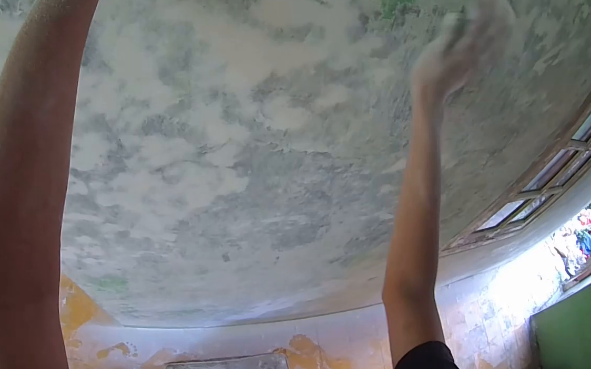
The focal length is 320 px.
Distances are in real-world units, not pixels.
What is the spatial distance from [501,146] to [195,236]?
0.698 meters

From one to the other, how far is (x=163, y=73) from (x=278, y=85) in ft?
0.436

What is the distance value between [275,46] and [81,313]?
5.883 feet

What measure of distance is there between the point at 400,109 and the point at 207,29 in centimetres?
29.7

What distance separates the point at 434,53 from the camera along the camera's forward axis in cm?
33.9

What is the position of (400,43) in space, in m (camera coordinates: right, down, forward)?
(0.132, -0.165, 0.347)

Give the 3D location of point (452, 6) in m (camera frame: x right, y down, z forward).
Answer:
(0.197, -0.203, 0.309)

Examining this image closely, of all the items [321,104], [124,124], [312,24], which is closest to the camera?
[312,24]

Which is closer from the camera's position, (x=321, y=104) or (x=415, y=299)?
(x=415, y=299)

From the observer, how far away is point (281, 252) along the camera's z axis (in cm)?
81.2

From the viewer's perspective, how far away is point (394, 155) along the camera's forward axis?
544mm

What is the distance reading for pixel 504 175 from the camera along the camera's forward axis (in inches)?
29.67

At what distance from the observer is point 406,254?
0.385 meters

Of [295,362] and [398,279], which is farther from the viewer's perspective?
[295,362]

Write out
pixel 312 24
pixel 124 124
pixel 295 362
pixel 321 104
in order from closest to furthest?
pixel 312 24
pixel 124 124
pixel 321 104
pixel 295 362

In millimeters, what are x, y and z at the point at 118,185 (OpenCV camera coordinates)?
(-273, 5, 449)

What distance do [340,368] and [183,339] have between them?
0.918 m

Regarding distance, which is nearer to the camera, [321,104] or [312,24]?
[312,24]

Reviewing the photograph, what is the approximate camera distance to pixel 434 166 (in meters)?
0.390

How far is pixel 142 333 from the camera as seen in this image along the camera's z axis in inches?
58.12

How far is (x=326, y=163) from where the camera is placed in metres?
0.521

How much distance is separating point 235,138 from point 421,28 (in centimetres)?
28.2

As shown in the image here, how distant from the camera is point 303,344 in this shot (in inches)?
68.88
